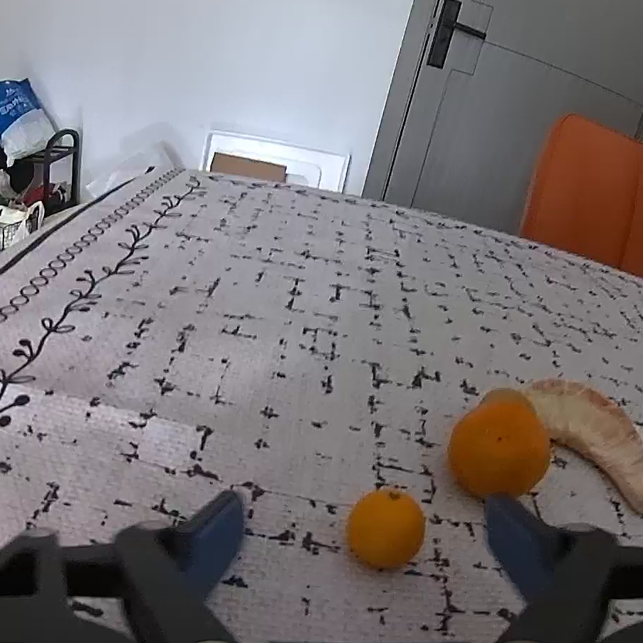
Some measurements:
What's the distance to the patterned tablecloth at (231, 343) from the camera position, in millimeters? 236 mm.
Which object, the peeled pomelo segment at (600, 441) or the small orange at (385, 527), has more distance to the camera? The peeled pomelo segment.
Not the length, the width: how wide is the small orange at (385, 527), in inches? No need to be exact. 1 in.
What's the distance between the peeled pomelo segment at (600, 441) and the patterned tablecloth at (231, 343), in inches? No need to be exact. 7 in.
